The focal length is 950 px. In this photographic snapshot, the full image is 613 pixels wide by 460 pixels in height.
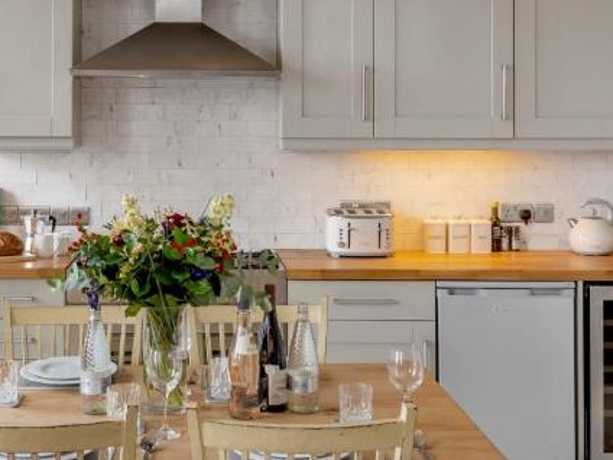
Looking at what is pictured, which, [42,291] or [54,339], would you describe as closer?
[54,339]

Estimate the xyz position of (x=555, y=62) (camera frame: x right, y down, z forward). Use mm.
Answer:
(1124, -769, 4455)

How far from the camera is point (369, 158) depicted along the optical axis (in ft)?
15.5

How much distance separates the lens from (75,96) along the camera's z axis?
433 cm

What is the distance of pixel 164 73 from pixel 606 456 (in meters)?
2.49

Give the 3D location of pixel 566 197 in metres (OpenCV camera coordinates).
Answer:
(1.26, -0.17, 4.89)

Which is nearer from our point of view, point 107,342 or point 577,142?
point 107,342

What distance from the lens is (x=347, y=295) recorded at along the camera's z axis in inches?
165

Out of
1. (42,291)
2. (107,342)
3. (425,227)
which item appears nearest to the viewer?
(107,342)

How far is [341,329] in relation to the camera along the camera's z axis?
421cm

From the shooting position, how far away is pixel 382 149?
178 inches

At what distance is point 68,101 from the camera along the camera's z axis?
417 cm

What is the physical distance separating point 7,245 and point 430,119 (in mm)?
2009

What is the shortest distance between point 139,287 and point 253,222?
2.30 m

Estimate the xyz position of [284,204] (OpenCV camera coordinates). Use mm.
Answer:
(-116, -128, 4718)

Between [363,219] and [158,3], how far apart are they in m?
1.38

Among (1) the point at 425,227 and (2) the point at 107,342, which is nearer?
(2) the point at 107,342

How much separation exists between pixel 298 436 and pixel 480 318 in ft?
8.10

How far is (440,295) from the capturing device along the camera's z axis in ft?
13.9

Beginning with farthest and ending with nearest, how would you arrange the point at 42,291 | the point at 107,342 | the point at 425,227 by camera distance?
the point at 425,227, the point at 42,291, the point at 107,342

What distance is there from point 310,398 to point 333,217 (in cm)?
197

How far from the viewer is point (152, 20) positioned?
4491 mm

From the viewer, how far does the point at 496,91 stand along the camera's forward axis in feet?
14.5
